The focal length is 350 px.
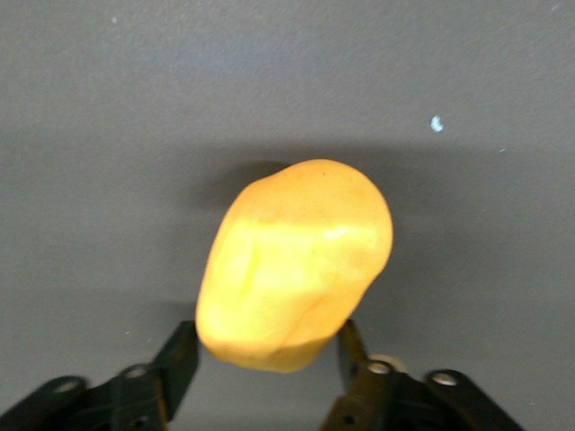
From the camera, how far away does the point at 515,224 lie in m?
0.17

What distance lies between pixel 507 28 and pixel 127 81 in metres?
0.15

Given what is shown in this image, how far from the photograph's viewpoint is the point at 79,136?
14.6cm

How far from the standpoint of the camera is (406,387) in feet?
0.36

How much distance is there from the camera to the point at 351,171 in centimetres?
13.1

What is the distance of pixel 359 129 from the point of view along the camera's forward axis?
0.489 ft

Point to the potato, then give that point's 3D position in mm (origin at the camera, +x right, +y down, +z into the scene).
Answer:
[296,260], at (2, 14, 116)

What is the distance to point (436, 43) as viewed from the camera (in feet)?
0.46

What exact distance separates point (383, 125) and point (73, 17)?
0.13 m

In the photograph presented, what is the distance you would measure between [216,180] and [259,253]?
0.05 meters

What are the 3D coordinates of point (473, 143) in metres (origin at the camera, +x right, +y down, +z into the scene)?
(0.081, -0.034, 0.152)

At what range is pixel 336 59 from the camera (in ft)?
0.46

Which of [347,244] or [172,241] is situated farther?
[172,241]

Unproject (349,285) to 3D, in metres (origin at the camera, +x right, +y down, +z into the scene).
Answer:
(0.020, 0.023, 0.121)

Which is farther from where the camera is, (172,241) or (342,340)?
(172,241)

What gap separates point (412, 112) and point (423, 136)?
0.01m

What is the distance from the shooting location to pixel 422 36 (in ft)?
0.45

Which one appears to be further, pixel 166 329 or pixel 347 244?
pixel 166 329
